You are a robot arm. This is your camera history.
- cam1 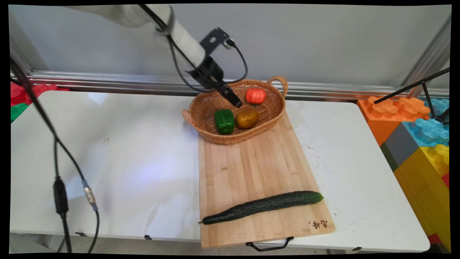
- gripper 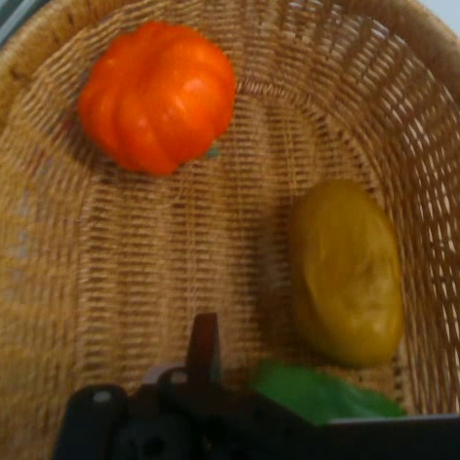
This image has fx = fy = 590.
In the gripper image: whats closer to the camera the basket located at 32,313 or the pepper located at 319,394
pepper
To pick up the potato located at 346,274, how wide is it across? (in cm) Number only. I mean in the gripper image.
5.0
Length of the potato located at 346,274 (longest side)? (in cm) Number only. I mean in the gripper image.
9.0
